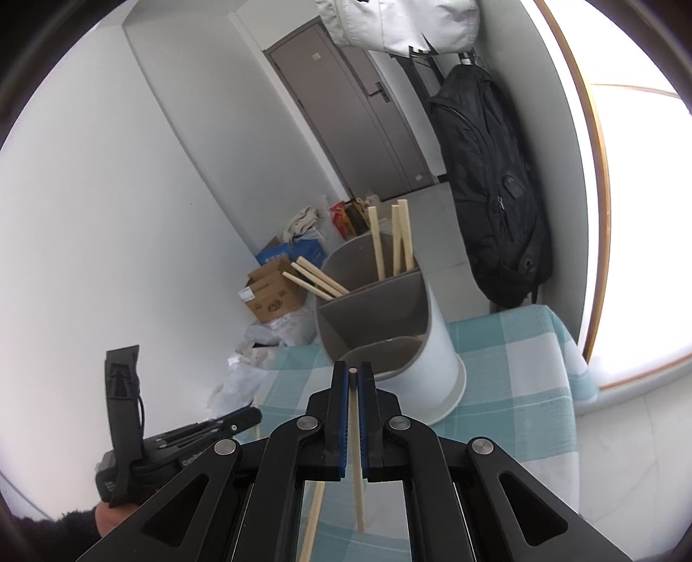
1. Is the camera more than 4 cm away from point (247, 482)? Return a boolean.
True
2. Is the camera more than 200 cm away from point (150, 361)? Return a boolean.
False
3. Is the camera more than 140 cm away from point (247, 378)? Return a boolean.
False
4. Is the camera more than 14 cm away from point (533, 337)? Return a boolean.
True
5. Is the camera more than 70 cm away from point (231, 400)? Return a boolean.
True
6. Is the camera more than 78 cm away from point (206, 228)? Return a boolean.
True
